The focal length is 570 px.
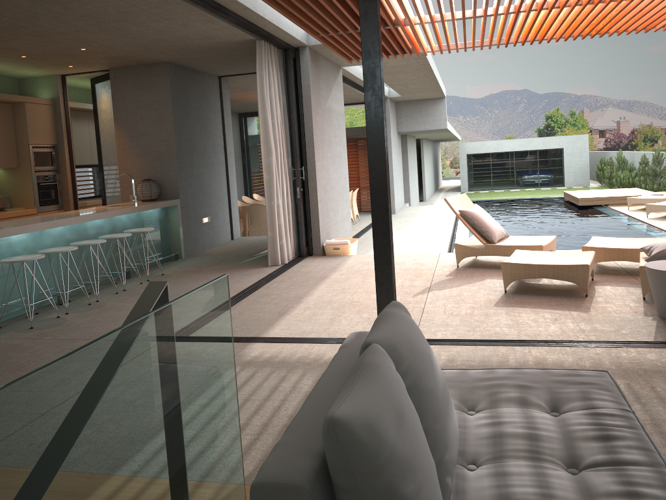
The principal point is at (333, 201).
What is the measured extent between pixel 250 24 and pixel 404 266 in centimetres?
338

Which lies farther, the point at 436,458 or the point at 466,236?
the point at 466,236

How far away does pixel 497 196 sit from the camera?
90.5 ft

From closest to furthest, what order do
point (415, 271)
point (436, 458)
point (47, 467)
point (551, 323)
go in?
point (47, 467), point (436, 458), point (551, 323), point (415, 271)

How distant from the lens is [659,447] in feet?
8.31

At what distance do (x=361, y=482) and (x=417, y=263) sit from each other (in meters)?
6.20

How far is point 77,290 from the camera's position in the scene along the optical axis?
661 centimetres

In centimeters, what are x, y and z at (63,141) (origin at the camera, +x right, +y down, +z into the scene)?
(-425, -95, 907)

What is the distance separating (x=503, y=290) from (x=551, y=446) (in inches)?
152

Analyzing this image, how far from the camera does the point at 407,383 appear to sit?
157 cm

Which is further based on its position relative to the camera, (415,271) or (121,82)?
(121,82)

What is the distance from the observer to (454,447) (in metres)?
1.67

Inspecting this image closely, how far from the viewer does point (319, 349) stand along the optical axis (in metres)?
4.14

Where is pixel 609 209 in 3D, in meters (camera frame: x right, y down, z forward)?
(6.75, 0.20, 14.05)

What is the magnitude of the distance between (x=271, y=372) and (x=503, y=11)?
4571 mm

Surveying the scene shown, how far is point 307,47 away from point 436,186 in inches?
1120

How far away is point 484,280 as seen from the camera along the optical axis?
6.06 meters

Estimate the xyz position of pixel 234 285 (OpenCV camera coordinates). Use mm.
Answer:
(-1118, 949, 6521)

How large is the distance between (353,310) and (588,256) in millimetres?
2341

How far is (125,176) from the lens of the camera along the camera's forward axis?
8.87 metres

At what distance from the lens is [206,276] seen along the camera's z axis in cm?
717

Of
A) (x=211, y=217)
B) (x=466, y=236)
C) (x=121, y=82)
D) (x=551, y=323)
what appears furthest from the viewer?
(x=466, y=236)

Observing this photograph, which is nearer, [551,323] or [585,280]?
[551,323]
